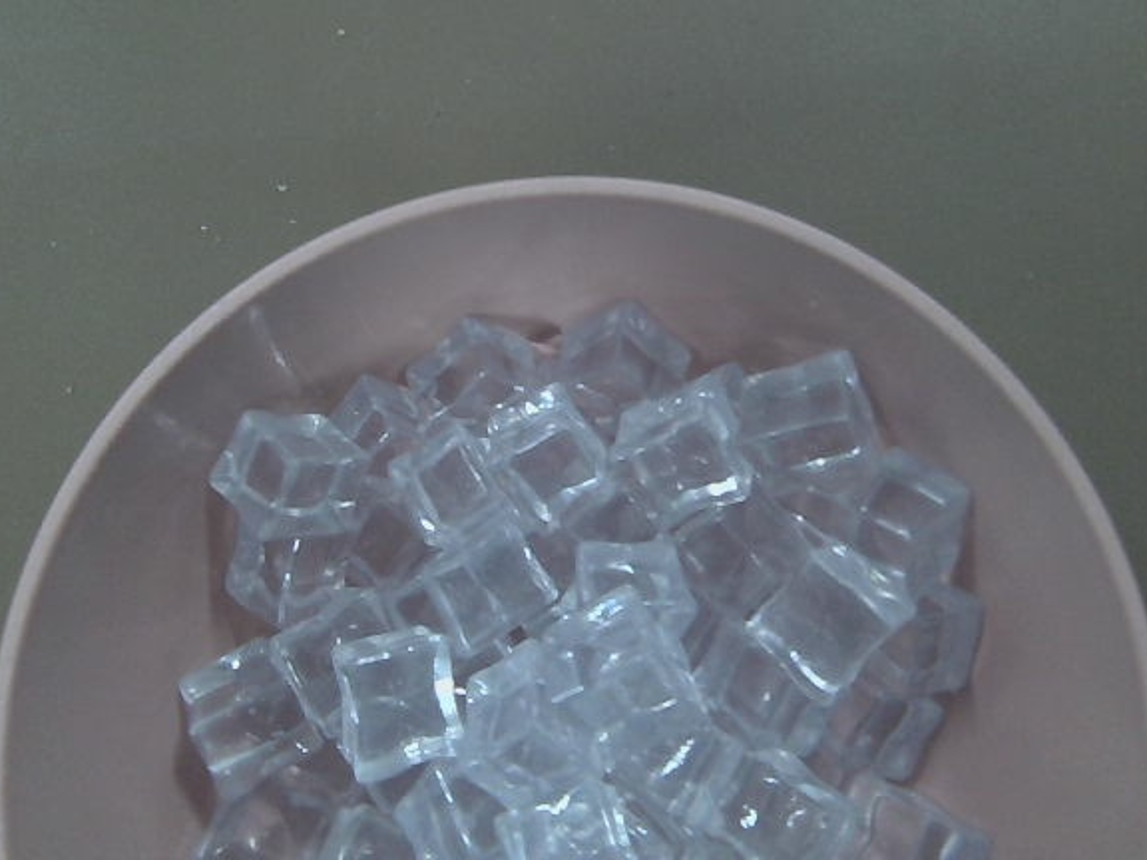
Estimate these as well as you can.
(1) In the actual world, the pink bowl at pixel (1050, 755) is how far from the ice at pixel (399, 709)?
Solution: 5.0 in
